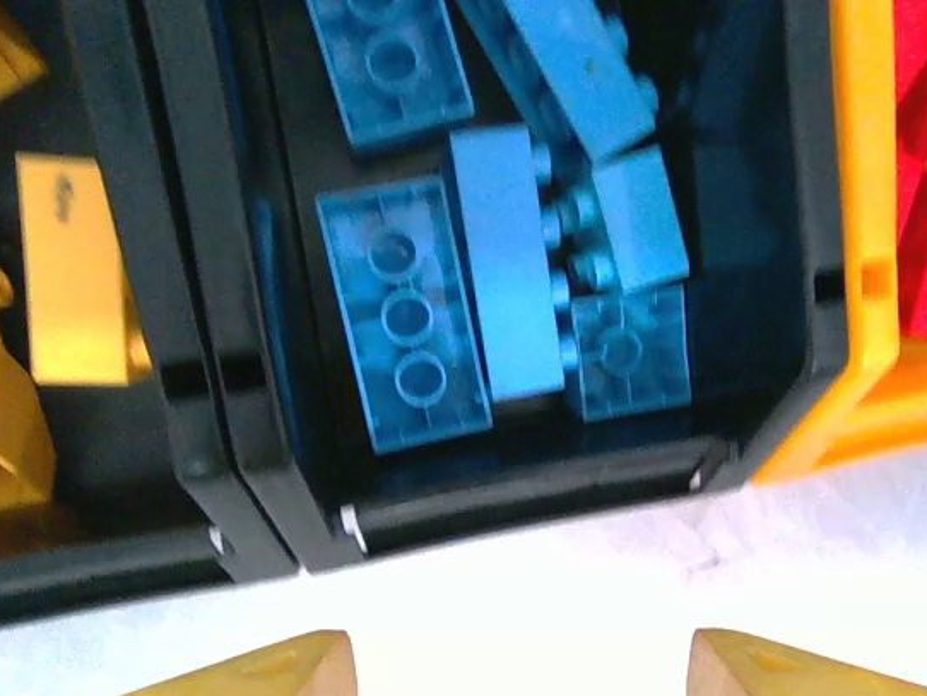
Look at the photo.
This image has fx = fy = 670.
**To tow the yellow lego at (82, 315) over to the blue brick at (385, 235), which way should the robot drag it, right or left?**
right

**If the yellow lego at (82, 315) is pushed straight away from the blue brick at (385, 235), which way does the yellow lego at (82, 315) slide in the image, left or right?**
left

